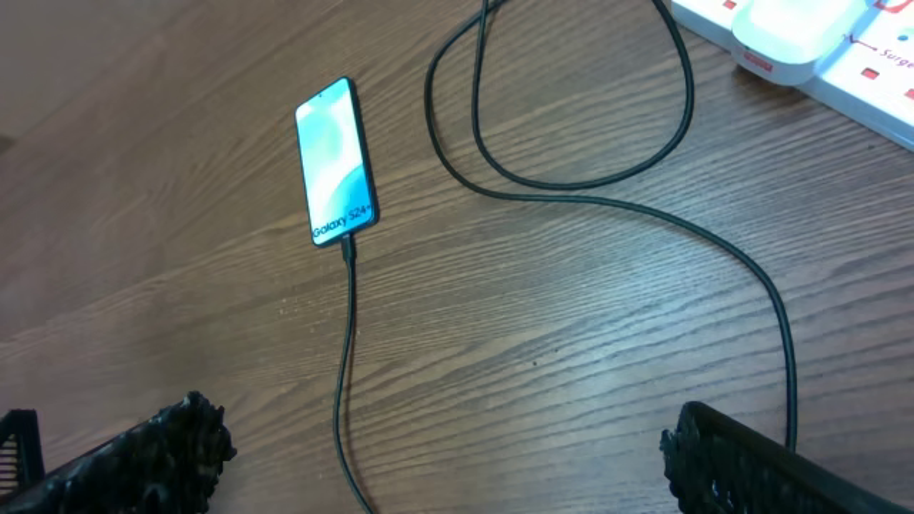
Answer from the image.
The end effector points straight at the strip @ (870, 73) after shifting 21.8 cm to the right and 5.8 cm up.
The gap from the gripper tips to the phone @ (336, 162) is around 38.1 cm.
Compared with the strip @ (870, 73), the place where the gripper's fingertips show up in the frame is lower.
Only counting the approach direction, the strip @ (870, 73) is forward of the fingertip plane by 18.9 cm.
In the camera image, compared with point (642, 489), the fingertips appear higher.
